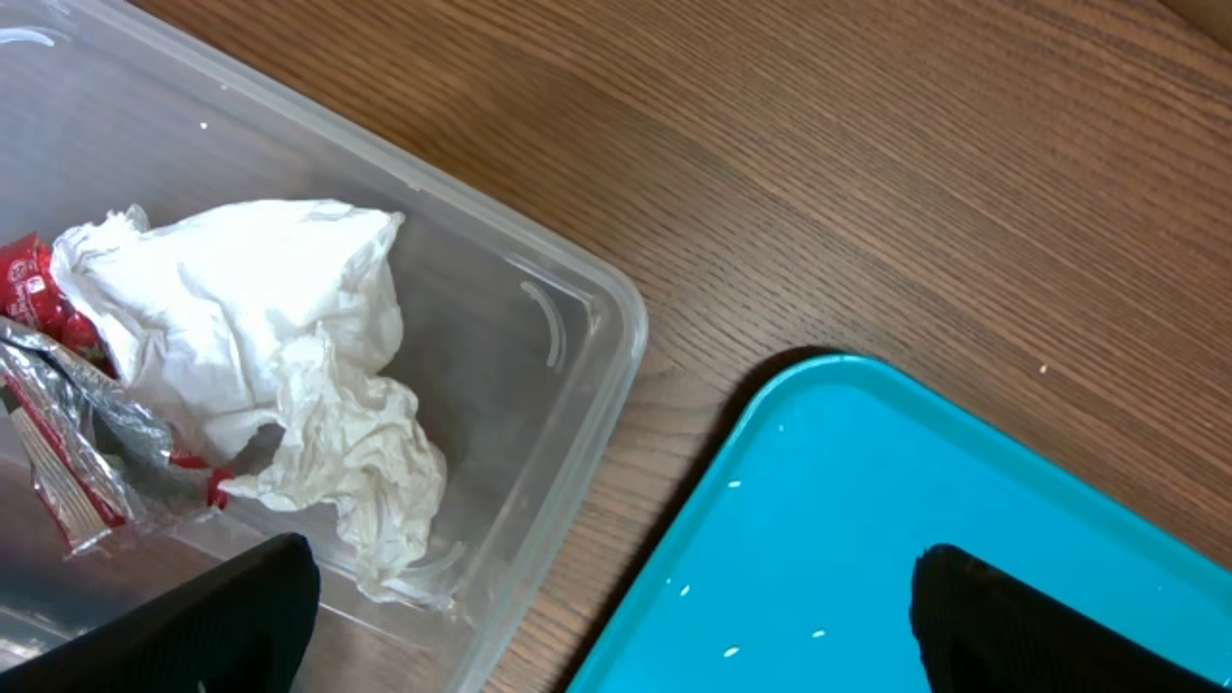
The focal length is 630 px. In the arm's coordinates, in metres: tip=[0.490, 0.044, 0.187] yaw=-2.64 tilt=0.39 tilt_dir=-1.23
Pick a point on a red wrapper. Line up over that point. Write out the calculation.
Red wrapper: pixel (29, 289)
Where the gripper would land: (594, 438)
Offset right in the image: about -0.208 m
Offset up in the image: about 0.042 m
Image right, in the arm's axes = (cos(yaw), sin(yaw)) = (cos(-2.64), sin(-2.64)) = (-0.877, -0.481)
Image up, in the arm's axes = (-sin(yaw), cos(yaw)) = (0.481, -0.877)
Move = offset right * image right + offset up * image up = -0.208 * (-0.877, -0.481) + 0.042 * (0.481, -0.877) = (0.203, 0.063) m
Target = tip + move = (0.490, 0.044) + (0.203, 0.063) = (0.693, 0.107) m
Length of the move = sqrt(0.203^2 + 0.063^2) = 0.213 m
Lined up before the move (within 0.02 m)? 0.213 >= 0.02, so no
